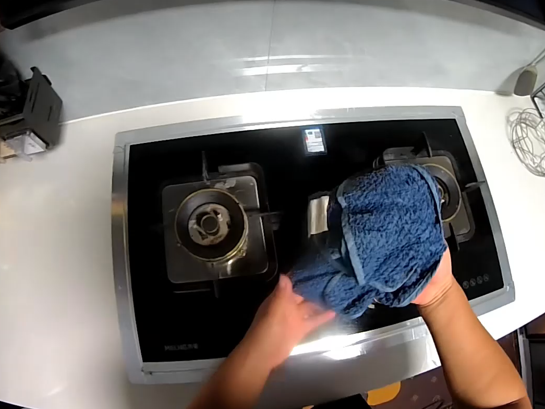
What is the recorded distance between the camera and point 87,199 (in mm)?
560

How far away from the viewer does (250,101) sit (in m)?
0.64

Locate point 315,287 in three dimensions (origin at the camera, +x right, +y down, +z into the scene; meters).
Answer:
(0.047, 0.094, 0.355)

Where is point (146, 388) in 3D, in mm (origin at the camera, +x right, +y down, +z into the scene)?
(-228, 320, 465)

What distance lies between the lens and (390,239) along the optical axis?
0.28 metres

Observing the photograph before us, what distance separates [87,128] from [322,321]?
0.60 meters

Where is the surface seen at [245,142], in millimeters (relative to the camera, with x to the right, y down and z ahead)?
(-52, -116, 594)

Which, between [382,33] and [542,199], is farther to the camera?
[542,199]

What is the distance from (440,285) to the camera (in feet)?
1.10

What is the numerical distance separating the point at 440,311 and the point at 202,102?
1.874ft

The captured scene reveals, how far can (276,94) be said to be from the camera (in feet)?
2.15

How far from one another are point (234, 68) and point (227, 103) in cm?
8.6

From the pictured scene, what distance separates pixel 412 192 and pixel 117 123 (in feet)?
1.92

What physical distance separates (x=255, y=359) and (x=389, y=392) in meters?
1.05

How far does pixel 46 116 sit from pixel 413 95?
2.648 feet

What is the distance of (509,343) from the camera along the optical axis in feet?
3.80

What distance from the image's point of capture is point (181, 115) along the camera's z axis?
0.62m

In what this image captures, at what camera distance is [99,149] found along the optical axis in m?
0.59

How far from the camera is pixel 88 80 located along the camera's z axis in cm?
52.6
